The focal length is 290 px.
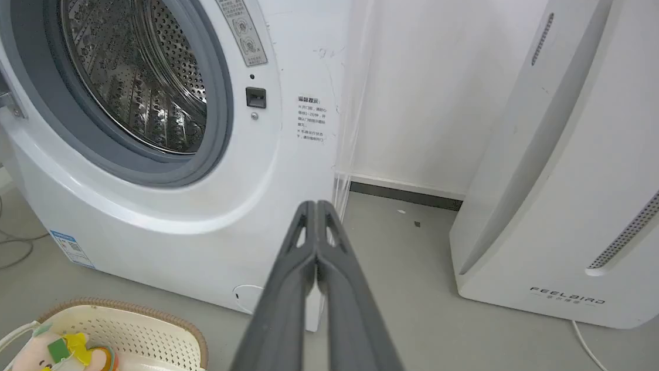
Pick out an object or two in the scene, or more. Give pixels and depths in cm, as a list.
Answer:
- basket (159, 337): 46.6 cm
- FEELBIRD appliance (569, 218): 48.1 cm
- plush toy (51, 366): 36.8 cm

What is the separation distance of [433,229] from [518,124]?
1.365 ft

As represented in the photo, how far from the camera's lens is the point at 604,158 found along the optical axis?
0.42m

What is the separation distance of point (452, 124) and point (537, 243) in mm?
379

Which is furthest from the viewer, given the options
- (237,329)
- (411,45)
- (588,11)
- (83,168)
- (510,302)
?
(411,45)

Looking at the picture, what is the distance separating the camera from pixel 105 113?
1.606ft

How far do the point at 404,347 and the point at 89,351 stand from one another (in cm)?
56.8

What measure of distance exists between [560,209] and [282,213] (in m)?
0.44

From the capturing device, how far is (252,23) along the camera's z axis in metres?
0.28

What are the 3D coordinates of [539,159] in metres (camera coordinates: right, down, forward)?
(0.340, -0.041, 0.483)

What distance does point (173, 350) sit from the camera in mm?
475

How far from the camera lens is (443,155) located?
84.6 cm

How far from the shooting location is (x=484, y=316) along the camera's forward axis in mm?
654

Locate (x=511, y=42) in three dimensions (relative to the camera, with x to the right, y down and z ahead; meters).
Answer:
(0.405, -0.319, 0.664)

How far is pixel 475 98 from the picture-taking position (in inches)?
29.30

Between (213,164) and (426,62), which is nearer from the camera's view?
(213,164)

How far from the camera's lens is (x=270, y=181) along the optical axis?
36.0 centimetres

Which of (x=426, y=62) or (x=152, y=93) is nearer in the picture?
(x=152, y=93)
